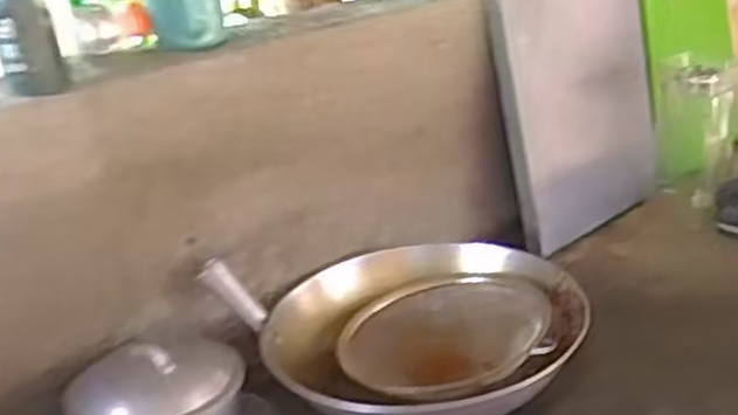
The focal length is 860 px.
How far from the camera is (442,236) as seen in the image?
48.20 inches

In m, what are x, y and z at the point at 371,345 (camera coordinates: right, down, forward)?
(0.005, 0.172, 1.077)

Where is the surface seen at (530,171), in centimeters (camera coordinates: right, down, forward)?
(22.8, -5.2, 119.9)

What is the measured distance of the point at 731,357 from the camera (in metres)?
0.995

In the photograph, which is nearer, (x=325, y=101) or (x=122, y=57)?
(x=122, y=57)

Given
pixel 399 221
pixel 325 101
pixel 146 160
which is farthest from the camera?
pixel 399 221

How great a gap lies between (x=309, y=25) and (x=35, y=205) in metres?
0.344

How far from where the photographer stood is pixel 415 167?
3.803ft

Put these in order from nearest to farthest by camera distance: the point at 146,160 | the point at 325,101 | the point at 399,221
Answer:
the point at 146,160 < the point at 325,101 < the point at 399,221

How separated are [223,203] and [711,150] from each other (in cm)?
71.0

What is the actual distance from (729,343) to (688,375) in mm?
86

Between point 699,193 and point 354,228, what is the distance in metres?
0.552

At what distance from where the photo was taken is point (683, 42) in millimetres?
1376

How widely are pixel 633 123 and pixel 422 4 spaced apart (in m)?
0.439

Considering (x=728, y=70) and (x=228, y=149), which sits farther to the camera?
(x=728, y=70)

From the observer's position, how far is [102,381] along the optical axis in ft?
2.896

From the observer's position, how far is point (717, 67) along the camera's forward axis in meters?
1.239

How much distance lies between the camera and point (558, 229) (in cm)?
124.1

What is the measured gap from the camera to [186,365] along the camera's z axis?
90.3cm

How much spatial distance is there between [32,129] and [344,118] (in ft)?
1.146

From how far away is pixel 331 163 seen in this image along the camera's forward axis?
1.071 metres

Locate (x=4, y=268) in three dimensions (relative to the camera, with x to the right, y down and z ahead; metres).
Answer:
(-0.332, 0.058, 0.863)
